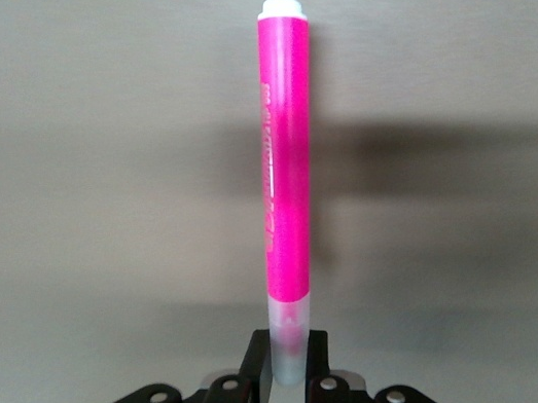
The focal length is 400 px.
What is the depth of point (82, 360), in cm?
20.1
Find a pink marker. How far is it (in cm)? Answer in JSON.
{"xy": [282, 20], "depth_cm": 10.9}
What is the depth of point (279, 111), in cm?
11.7
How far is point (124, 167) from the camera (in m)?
0.164
